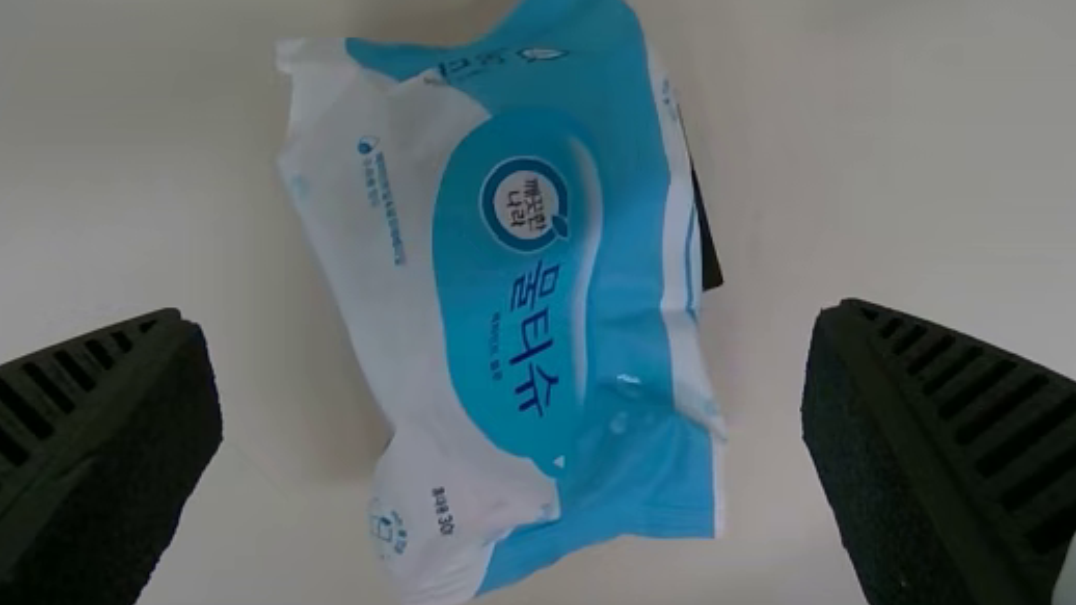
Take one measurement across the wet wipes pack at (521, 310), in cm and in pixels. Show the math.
True size ≈ 11.7 cm
Edge pixels: (456, 48), (581, 548)
Size in pixels = sqrt((581 - 456)^2 + (548 - 48)^2) = 515 px
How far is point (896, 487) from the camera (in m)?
0.085
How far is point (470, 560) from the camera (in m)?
0.177
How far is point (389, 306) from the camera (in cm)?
15.8
